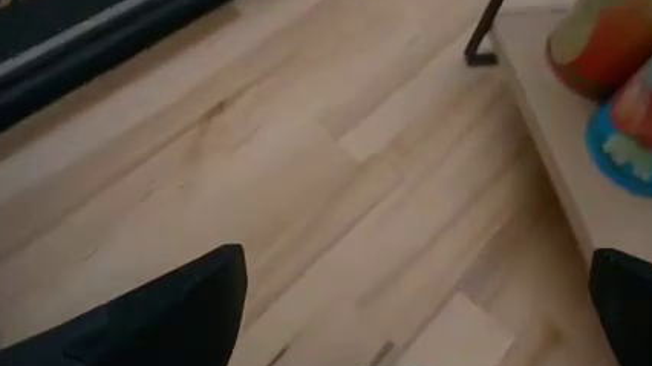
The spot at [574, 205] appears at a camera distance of 26.6 centimeters.
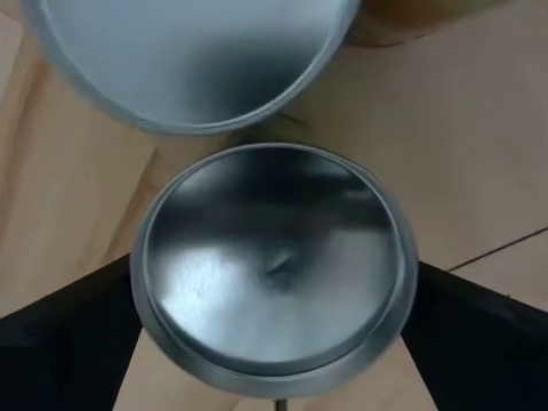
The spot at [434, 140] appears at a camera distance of 18.2 centimeters.
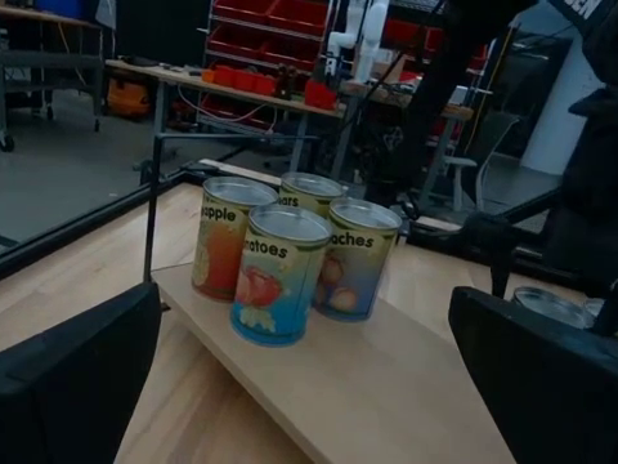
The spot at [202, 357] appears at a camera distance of 36.0 centimeters.
